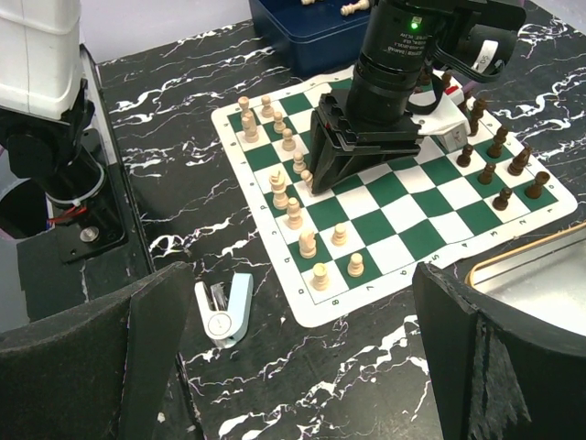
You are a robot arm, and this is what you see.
For the log: distance between point (96, 75) and point (77, 130)? Give it in inches.
Answer: 11.1 in
Quick one: point (468, 147) nearer the lens than point (414, 368)?
Answer: No
How far off is point (96, 75) from whoever took this picture? Give it in inches.
Answer: 24.6 in
Nearer to camera: point (32, 236), or point (296, 279)?
Answer: Point (296, 279)
What depth does the camera see point (400, 228) at? Give it in inches.
Answer: 16.4 in
